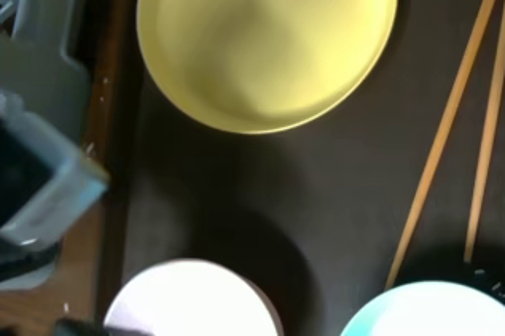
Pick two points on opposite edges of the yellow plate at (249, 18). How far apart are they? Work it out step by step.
Actual span: about 18.2 cm
Edge pixels: (137, 18), (392, 18)
Span in the image = 392 - 137 = 255 px
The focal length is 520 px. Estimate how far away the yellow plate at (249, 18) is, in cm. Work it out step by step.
Depth = focal length * actual span / span in the image = 520 * 18.2 / 255 = 37.1 cm
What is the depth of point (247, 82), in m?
0.365
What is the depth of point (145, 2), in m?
0.371
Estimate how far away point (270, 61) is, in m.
0.363
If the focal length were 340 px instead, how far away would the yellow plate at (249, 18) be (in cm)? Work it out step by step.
Depth = focal length * actual span / span in the image = 340 * 18.2 / 255 = 24.3 cm
